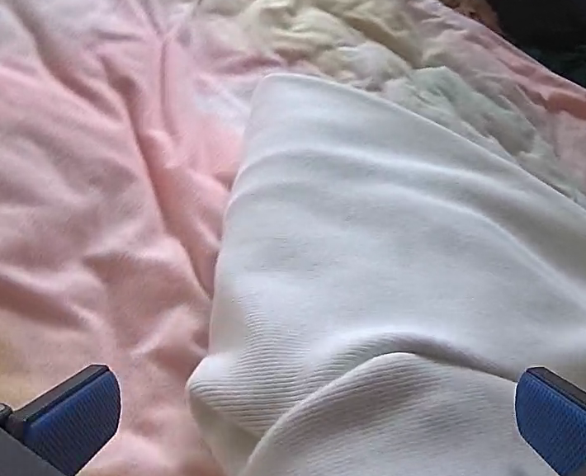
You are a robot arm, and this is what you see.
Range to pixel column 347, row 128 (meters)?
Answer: 0.309m
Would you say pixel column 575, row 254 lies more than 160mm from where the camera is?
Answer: yes
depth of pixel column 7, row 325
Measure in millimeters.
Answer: 220mm
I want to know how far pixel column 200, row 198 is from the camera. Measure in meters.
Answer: 0.310m
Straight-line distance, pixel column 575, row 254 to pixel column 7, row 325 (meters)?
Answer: 0.268m
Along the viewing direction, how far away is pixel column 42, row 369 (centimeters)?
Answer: 21.7cm
